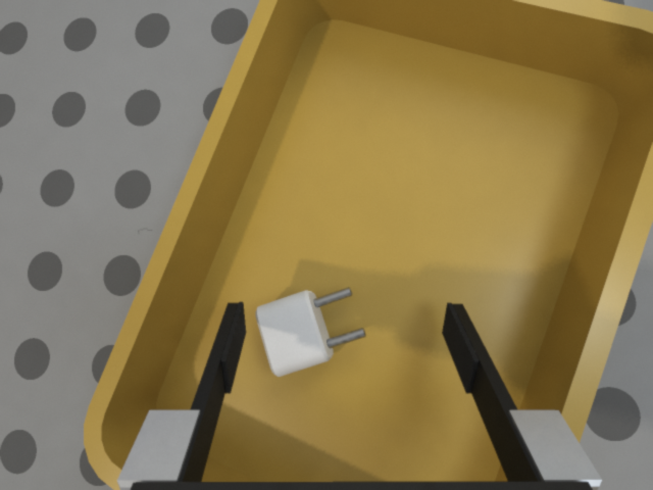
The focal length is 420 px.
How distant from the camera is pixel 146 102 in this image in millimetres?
235

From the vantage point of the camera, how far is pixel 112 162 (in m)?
0.234

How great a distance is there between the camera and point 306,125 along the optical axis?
0.704ft

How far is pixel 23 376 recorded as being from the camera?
224mm

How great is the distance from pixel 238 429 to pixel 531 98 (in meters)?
0.211

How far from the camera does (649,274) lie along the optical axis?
182mm

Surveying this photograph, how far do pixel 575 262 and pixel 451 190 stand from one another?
61mm

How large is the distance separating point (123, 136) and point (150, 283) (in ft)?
0.351

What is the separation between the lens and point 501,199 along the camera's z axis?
19.4cm

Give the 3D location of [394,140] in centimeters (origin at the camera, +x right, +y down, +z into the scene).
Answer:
(3.4, -5.2, 20.6)

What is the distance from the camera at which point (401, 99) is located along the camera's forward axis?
8.19 inches

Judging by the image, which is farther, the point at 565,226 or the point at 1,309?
the point at 1,309

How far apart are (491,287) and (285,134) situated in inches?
4.97

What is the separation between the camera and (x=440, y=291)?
19.2 cm

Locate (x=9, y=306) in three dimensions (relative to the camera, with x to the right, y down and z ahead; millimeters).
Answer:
(-177, 34, 231)

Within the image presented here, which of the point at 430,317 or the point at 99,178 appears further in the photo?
the point at 99,178

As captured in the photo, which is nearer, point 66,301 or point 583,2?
point 583,2

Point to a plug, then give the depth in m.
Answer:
(300, 331), 0.178 m

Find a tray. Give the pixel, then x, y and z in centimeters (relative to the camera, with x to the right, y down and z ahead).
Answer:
(407, 215), at (3.9, -1.4, 20.0)
